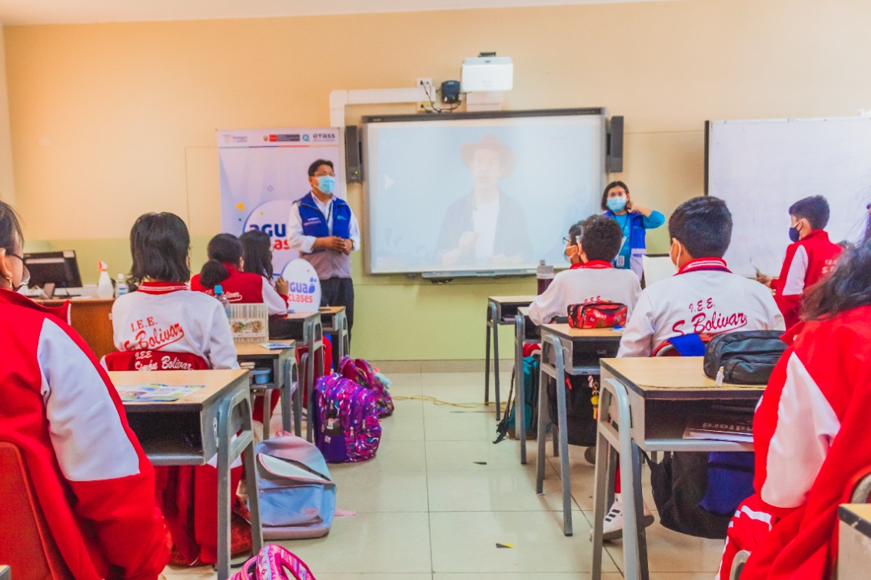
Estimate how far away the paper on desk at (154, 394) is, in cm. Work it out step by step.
Endpoints: (116, 387), (204, 387)
True span ~ 19.9 cm
Span in pixels = 204 - 116 = 88 px
Focal length ~ 670 px
Distance from the camera = focal length * true span / span in pixels = 670 * 19.9 / 88 = 151.5 cm
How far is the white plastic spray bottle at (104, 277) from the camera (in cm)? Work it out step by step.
Endpoints: (104, 261), (104, 299)
True span ~ 26.8 cm
Span in pixels = 299 - 261 = 38 px
Distance from the camera = focal length * true span / span in pixels = 670 * 26.8 / 38 = 472.5 cm
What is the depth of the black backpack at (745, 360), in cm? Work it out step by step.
Endpoints: (705, 347), (786, 347)
True span ~ 17.2 cm
Span in pixels = 786 - 705 = 81 px
Distance from the camera = focal length * true span / span in pixels = 670 * 17.2 / 81 = 142.3 cm
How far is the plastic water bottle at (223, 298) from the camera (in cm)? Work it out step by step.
Endpoints: (215, 285), (230, 316)
True span ~ 15.2 cm
Span in pixels = sqrt((230 - 215)**2 + (316 - 285)**2) = 34 px
Distance from the camera = focal length * true span / span in pixels = 670 * 15.2 / 34 = 299.5 cm
